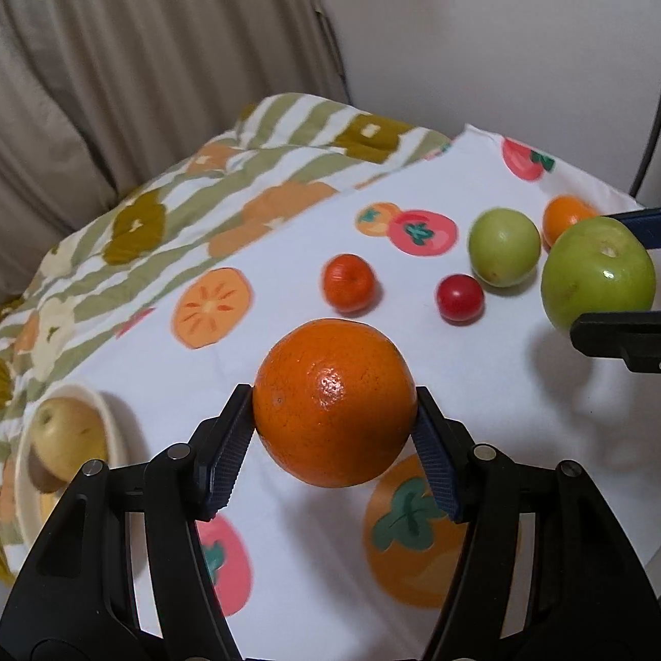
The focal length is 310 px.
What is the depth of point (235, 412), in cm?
9.2
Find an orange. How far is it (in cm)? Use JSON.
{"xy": [333, 402], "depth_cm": 8.8}
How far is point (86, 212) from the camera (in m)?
0.854
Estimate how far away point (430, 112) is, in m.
0.839
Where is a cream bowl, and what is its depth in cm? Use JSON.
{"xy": [109, 422], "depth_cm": 17.7}
